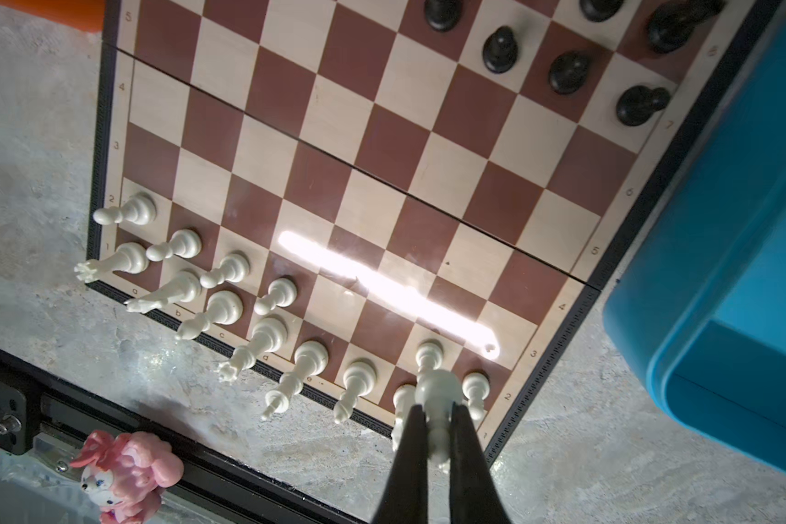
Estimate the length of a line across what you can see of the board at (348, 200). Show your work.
True size ≈ 29.6 cm
Edge pixels: (93, 183), (625, 219)
Size in the image = √((625 − 93)² + (219 − 183)²) = 533 px
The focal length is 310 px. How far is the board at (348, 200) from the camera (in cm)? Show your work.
Depth = focal length × true size ÷ size in the image = 310 × 29.6 ÷ 533 = 17.2 cm
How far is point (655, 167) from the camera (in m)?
0.14
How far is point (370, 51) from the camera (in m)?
0.15
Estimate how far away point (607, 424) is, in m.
0.20
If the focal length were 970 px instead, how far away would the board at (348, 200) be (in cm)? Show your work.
Depth = focal length × true size ÷ size in the image = 970 × 29.6 ÷ 533 = 53.9 cm
